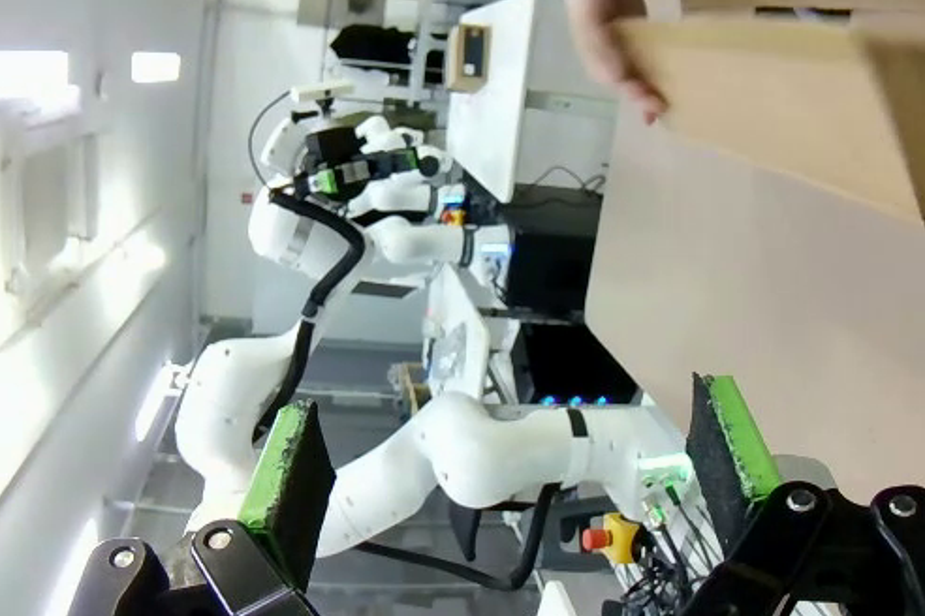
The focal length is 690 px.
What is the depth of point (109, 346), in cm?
383.6
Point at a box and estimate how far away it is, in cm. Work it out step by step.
Location: (467, 72)
Edge pixels: (465, 90), (470, 25)
Span in pixels = √((470 − 465)² + (90 − 25)²) = 65 px
Physical span ≈ 21.7 cm
Distance = focal length × physical span ÷ span in pixels = 690 × 21.7 ÷ 65 = 230.4 cm
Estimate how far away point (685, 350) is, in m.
0.775
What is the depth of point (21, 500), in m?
2.486
